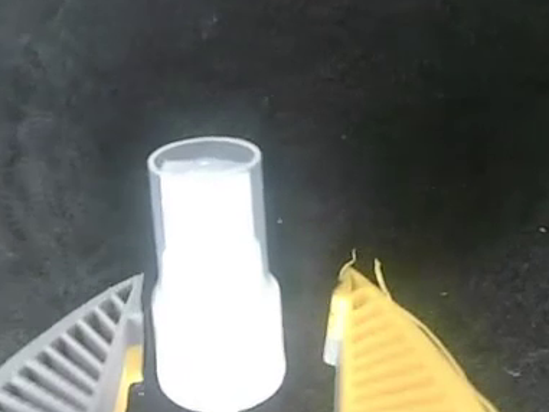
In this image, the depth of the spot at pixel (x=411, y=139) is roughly 117 millimeters.
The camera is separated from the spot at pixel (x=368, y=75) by 111 millimeters.
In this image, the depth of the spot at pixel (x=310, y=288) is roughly 129 millimeters.
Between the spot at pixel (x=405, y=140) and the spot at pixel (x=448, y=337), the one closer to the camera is the spot at pixel (x=405, y=140).
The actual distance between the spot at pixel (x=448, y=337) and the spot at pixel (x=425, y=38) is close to 62 millimeters.
